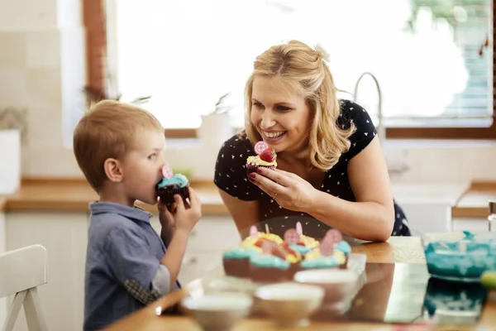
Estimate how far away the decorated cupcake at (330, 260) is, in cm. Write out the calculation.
Edges: (304, 257), (350, 252)
True span: about 7.3 cm
Apparent span = sqrt((350 - 304)^2 + (257 - 252)^2) = 46 px
Focal length: about 1120 px
Distance from the camera = focal length * true span / apparent span = 1120 * 7.3 / 46 = 177.7 cm
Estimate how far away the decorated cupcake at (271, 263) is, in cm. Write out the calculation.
Edges: (272, 240), (272, 282)
True span: about 6.5 cm
Apparent span = 282 - 240 = 42 px
Distance from the camera = focal length * true span / apparent span = 1120 * 6.5 / 42 = 173.3 cm
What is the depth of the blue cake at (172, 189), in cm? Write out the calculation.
Edges: (155, 189), (188, 189)
True span: about 5.9 cm
Apparent span = 188 - 155 = 33 px
Distance from the camera = focal length * true span / apparent span = 1120 * 5.9 / 33 = 200.2 cm
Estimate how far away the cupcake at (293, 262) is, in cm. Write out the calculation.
Edges: (283, 241), (292, 278)
True span: about 6.0 cm
Apparent span = sqrt((292 - 283)^2 + (278 - 241)^2) = 38 px
Distance from the camera = focal length * true span / apparent span = 1120 * 6.0 / 38 = 176.8 cm
